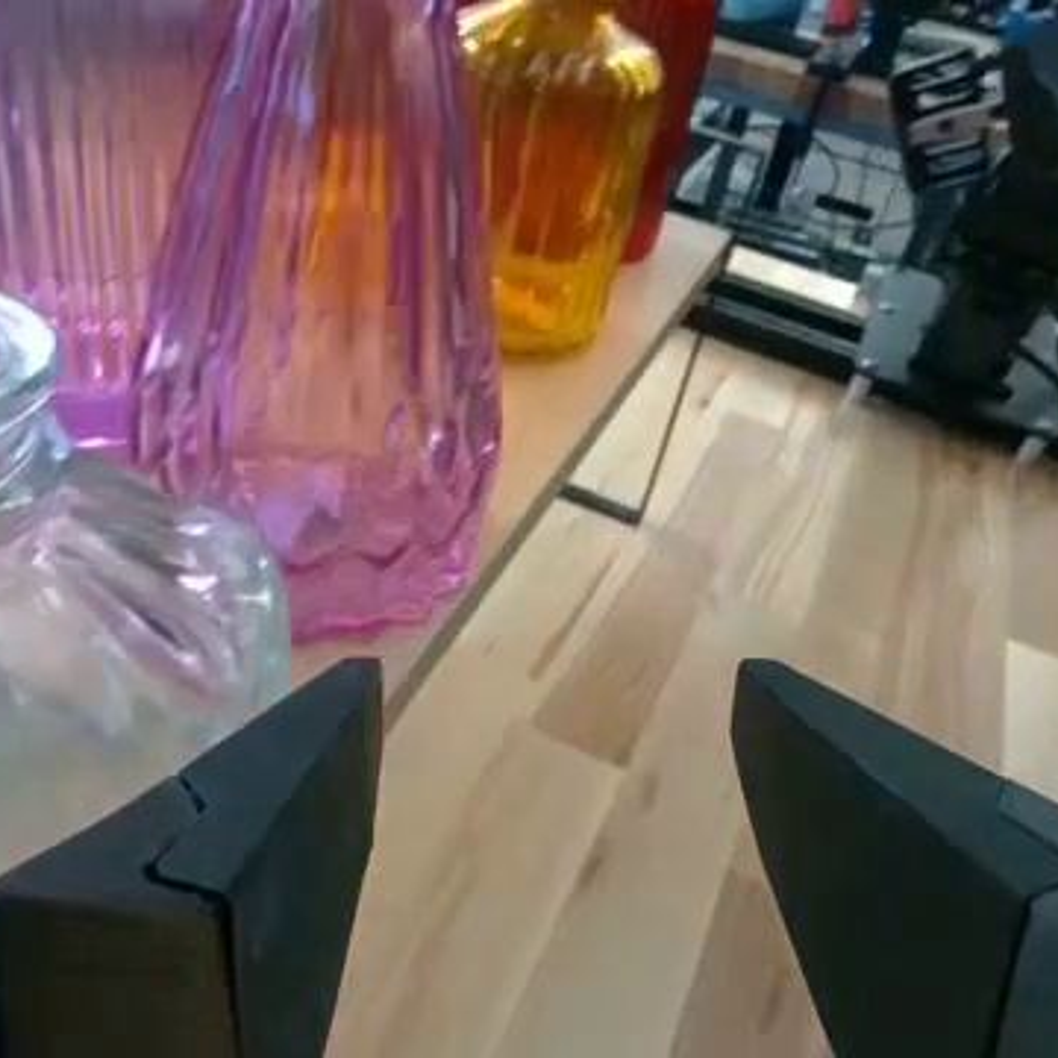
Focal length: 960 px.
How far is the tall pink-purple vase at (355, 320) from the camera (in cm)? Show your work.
Actual size: about 5.5 cm
Opposite edges: (154, 320), (492, 320)
Size in pixels = 492 - 154 = 338 px
Distance = focal length * actual size / size in pixels = 960 * 5.5 / 338 = 15.6 cm
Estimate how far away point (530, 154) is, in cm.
23.2
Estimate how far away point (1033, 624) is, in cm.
45.5
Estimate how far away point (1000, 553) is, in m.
0.50
